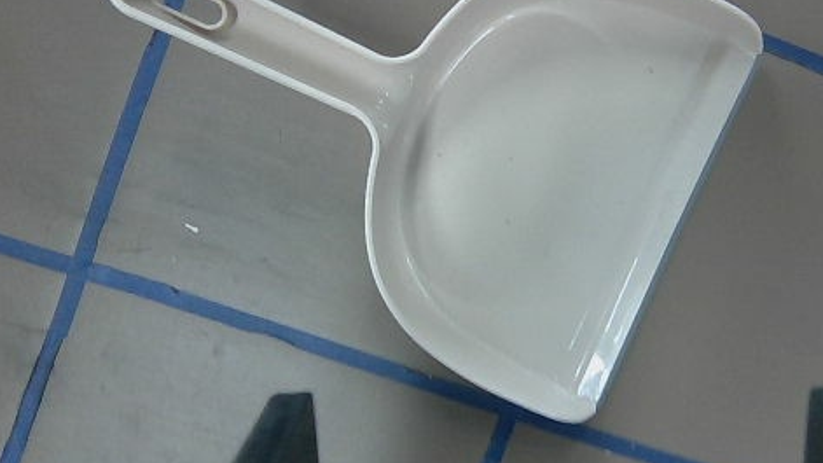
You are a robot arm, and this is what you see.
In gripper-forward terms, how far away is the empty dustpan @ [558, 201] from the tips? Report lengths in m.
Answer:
Roughly 0.279 m.
